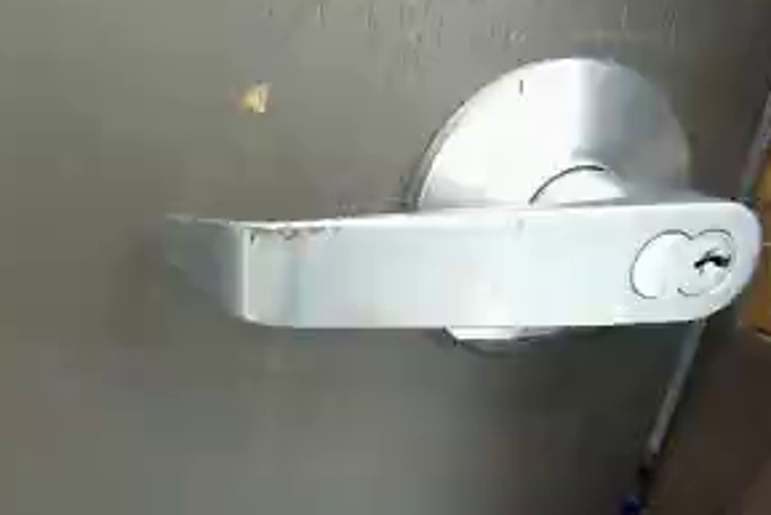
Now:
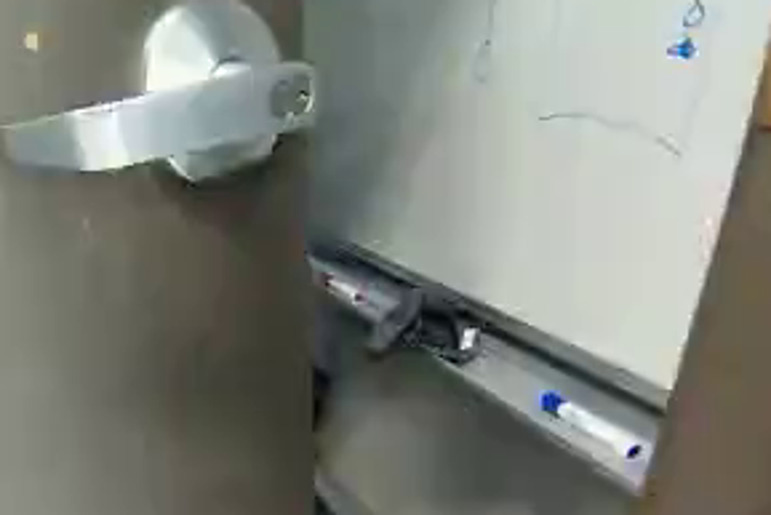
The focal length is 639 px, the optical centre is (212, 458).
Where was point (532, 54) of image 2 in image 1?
hidden
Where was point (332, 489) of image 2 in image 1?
out of view
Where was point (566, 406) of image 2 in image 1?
out of view
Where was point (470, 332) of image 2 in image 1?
hidden
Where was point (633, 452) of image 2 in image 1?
out of view
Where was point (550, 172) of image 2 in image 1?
hidden
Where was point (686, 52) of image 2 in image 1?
out of view
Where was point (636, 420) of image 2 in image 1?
out of view
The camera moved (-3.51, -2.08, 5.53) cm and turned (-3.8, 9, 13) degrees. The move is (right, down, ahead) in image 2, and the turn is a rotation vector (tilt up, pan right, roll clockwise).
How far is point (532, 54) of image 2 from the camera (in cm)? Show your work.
In image 1: hidden, so can't triangulate
Estimated depth ≈ 64.8 cm
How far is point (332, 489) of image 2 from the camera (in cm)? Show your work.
In image 1: out of view, so can't triangulate
Estimated depth ≈ 150.3 cm
